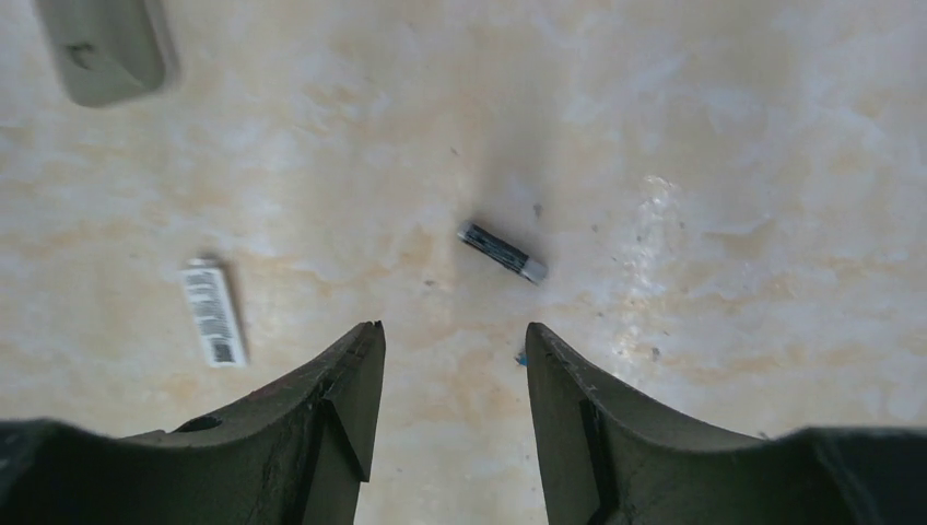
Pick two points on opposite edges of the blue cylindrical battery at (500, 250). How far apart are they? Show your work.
Actual size ≈ 4.2 cm
Opposite edges: (461, 228), (545, 277)
Size in the image = √((545 − 461)² + (277 − 228)²) = 97 px
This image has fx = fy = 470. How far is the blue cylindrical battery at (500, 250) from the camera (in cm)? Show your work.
Distance from the camera = focal length × actual size / size in the image = 470 × 4.2 / 97 = 20.4 cm
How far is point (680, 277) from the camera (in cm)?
20.4
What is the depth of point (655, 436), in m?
0.064
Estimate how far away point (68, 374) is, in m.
0.271
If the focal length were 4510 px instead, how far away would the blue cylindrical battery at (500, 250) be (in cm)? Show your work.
Distance from the camera = focal length × actual size / size in the image = 4510 × 4.2 / 97 = 195.3 cm
